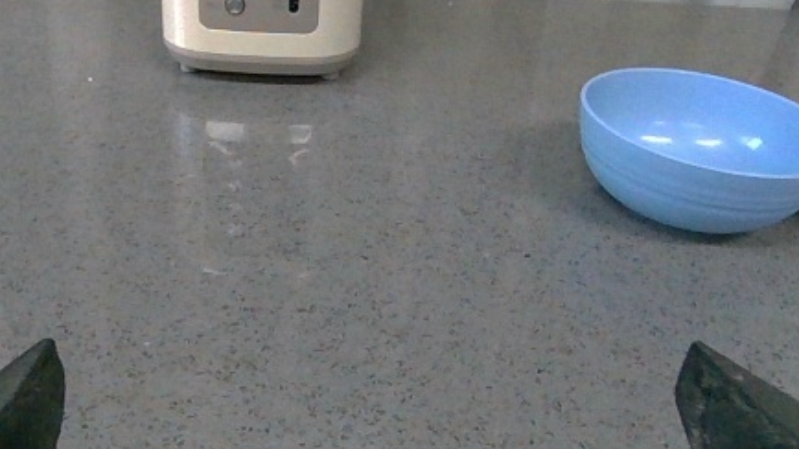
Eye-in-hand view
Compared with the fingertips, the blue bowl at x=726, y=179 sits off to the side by 197 millimetres to the right.
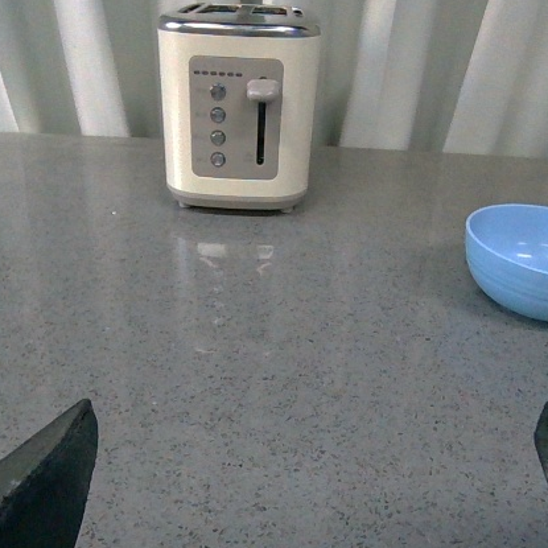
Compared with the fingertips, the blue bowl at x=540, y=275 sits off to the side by 178 millimetres to the right.
